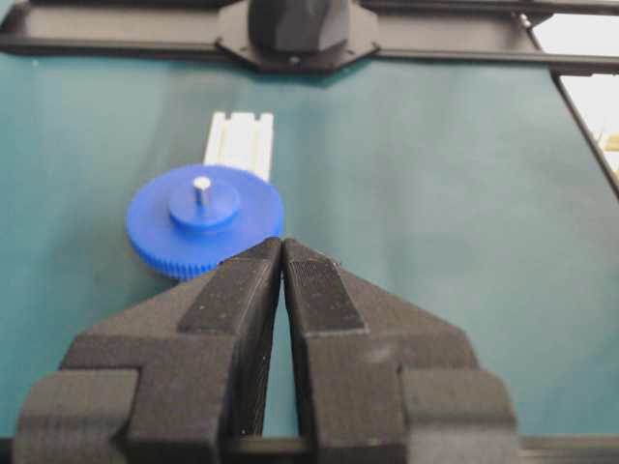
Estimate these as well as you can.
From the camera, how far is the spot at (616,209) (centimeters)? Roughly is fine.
50 cm.
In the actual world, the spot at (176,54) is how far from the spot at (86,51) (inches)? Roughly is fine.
4 in.
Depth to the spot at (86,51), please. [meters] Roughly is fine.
0.64 m.
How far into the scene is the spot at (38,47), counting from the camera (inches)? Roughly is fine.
25 in.
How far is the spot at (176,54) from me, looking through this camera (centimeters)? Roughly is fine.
64 cm.
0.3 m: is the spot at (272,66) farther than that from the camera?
Yes.
